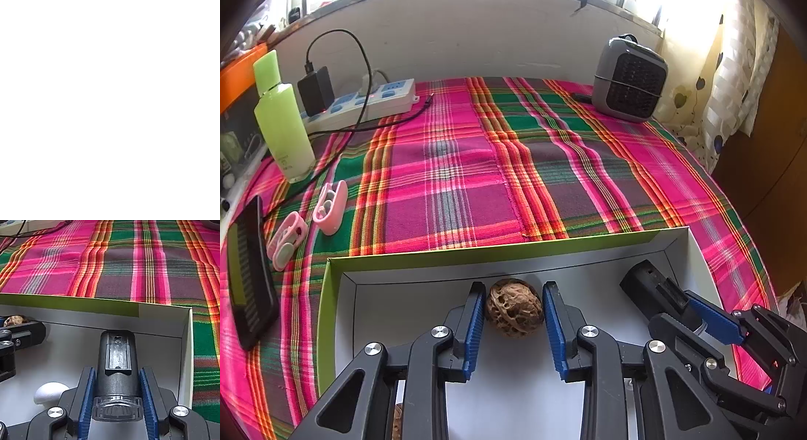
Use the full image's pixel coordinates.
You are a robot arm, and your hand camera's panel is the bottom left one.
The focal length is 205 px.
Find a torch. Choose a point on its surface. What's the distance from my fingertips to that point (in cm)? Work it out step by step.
Where the fingertips would meet: pixel (116, 378), depth ~ 12.9 cm
Torch: pixel (117, 375), depth ~ 11.0 cm
Forward = object depth - fingertip depth = 11.0 - 12.9 = -1.9 cm
Right of the fingertips ~ 0.0 cm
Down from the fingertips ~ -0.7 cm
Straight-line distance = sqrt(forward**2 + right**2 + down**2) = sqrt((-1.9)**2 + 0.0**2 + (-0.7)**2) = 2.0 cm
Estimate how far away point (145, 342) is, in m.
0.161
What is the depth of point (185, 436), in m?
0.064
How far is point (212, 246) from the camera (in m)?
0.256
